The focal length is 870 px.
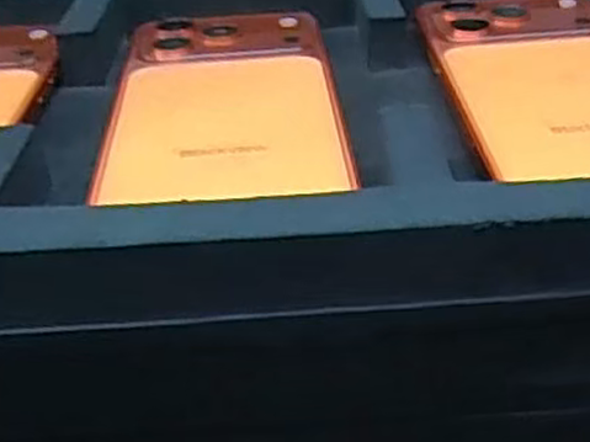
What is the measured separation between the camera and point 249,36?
34.8 centimetres

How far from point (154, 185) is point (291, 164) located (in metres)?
0.040

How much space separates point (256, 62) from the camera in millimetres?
327

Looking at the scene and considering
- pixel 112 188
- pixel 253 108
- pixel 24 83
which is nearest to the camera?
pixel 112 188

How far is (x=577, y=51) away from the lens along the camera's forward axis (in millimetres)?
315

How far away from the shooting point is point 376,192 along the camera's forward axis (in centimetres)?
24.2

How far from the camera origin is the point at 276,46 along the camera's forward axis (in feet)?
1.116

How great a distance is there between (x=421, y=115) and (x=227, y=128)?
2.62 inches

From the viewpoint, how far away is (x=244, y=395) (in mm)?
300

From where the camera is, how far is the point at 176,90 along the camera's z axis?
309 millimetres

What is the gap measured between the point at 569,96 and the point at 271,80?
0.339ft

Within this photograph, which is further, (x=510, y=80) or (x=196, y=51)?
(x=196, y=51)

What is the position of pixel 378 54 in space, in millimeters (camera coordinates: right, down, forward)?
(32, -64, 334)

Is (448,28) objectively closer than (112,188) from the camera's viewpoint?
No

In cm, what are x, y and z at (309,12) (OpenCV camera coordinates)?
(0.6, -8.8, 36.8)

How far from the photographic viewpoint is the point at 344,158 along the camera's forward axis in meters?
0.259

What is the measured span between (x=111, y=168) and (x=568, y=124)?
140 mm

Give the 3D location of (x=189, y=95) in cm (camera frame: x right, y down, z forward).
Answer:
(-3.6, -4.3, 30.5)

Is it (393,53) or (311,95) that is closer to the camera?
(311,95)

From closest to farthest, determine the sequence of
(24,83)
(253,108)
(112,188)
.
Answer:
(112,188) → (253,108) → (24,83)

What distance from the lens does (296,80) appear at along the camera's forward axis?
1.011ft

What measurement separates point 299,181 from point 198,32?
12.7 centimetres

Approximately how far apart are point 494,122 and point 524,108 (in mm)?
14
